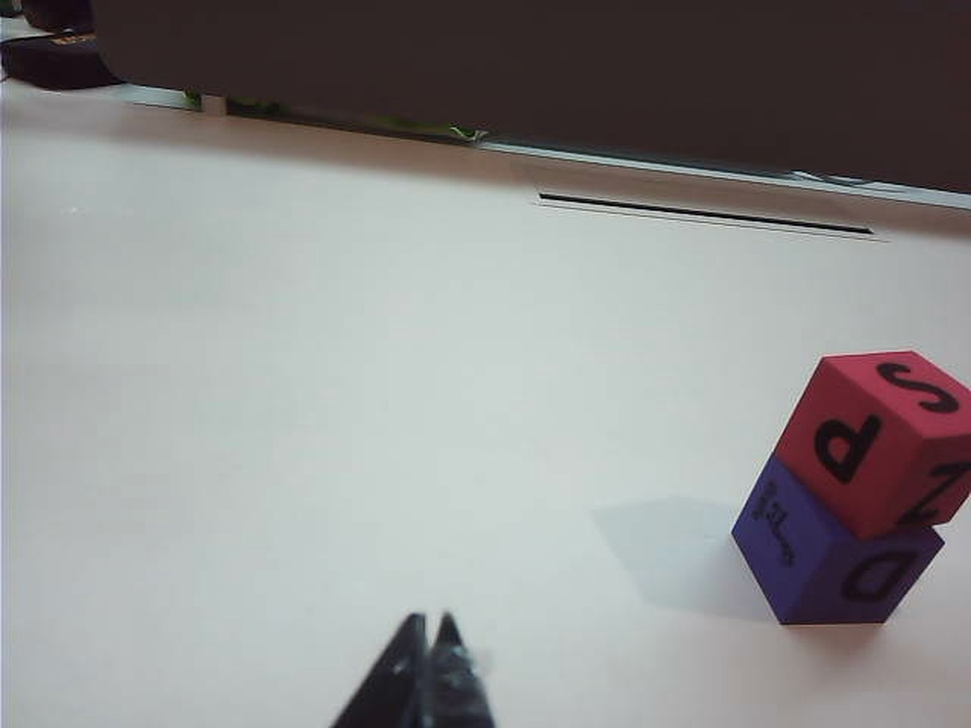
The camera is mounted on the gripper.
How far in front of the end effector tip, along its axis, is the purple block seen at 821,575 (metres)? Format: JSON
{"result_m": 0.135}

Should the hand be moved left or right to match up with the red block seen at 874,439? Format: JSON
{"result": "right"}

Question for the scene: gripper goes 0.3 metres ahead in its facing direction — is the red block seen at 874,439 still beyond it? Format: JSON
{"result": false}

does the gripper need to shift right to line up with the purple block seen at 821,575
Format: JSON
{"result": true}

